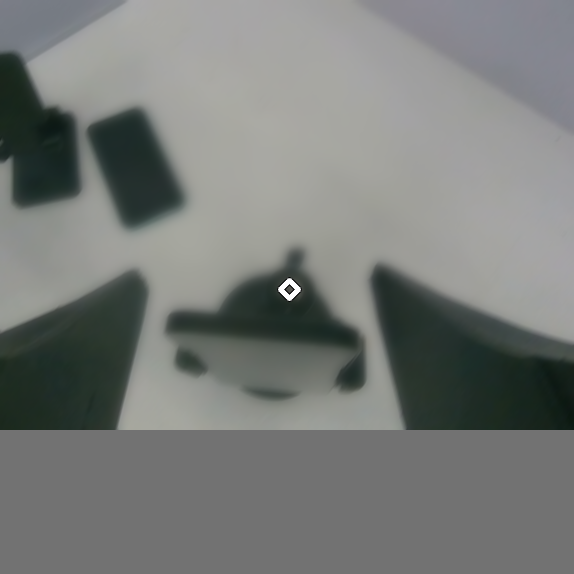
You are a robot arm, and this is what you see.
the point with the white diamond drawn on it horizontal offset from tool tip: 1.6 cm to the right.
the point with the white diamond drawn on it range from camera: 20.8 cm.
